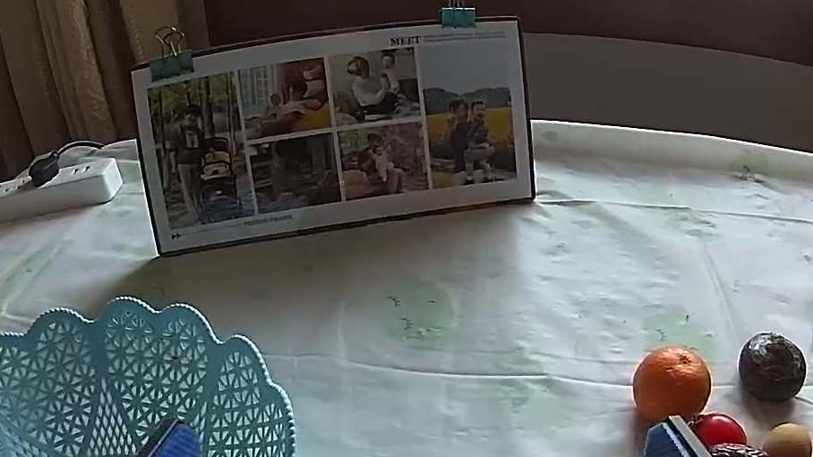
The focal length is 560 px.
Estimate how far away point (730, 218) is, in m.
0.392
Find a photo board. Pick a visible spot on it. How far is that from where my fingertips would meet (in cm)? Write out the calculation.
Where the fingertips would meet: at (417, 414), depth ≈ 13.1 cm
Photo board: at (334, 128), depth ≈ 38.4 cm
Ahead = object depth - fingertip depth = 38.4 - 13.1 = 25.3 cm
Right of the fingertips ≈ -5.9 cm
Down from the fingertips ≈ -13.6 cm
Distance = sqrt(ahead^2 + right^2 + down^2) = sqrt(25.3^2 + (-5.9)^2 + (-13.6)^2) = 29.3 cm
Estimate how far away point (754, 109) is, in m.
0.686
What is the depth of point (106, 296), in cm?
34.8
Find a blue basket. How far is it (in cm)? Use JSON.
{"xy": [1, 454], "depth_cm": 21.2}
